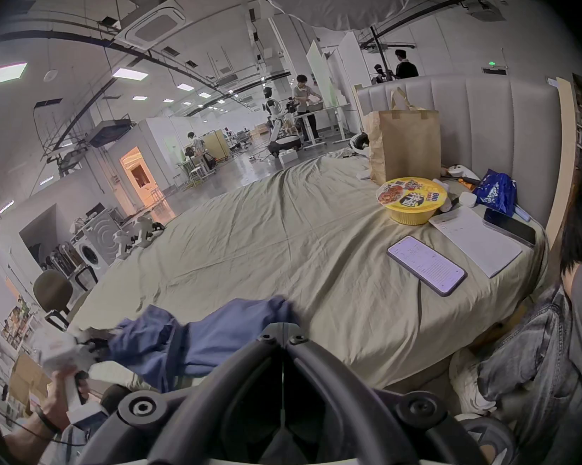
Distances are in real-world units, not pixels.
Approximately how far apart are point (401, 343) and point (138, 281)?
89.5 centimetres

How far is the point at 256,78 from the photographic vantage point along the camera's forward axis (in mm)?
6098

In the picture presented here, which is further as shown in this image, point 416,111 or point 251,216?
point 251,216

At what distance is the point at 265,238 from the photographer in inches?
23.87

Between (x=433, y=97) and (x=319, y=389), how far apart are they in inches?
33.54

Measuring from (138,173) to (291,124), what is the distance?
609.7 cm

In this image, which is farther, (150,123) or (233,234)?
(150,123)

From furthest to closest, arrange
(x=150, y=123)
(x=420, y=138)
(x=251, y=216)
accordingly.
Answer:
(x=150, y=123), (x=251, y=216), (x=420, y=138)

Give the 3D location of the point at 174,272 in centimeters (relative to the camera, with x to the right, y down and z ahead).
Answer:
(-40.6, 13.8, 61.4)

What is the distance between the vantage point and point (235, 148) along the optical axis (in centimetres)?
672.9

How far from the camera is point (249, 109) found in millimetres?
6548

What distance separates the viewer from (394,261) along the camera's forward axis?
1.224ft

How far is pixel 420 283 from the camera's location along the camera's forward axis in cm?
30.8

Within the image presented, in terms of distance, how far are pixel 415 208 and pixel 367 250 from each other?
150 mm

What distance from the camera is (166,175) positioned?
6339mm

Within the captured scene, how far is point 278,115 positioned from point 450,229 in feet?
13.87

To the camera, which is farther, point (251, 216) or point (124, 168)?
point (124, 168)

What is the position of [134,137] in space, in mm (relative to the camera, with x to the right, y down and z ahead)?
(-5708, -3642, 5426)

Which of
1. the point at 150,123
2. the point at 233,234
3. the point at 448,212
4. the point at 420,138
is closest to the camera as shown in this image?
the point at 448,212

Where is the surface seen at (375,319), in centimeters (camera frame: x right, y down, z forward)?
(13.7, 13.8, 28.7)

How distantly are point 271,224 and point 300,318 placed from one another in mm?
382

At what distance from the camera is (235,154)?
674.4 centimetres

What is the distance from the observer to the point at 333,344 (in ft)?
0.91
